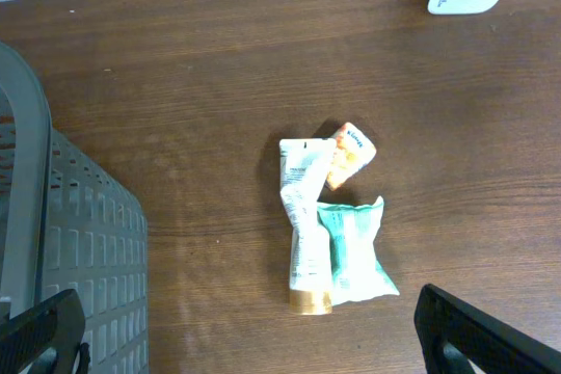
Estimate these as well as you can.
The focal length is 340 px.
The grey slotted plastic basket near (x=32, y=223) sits 5.1 in from the gripper's fingertips.
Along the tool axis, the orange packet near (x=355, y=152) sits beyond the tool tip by 12.8 in.
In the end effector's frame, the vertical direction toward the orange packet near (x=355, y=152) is down.
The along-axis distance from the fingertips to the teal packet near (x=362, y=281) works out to 8.6 in.
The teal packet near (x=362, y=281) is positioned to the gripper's right.
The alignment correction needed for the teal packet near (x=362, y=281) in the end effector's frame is 4.8 in right and 7.3 in down.
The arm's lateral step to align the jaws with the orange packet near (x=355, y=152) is 5.1 in right.
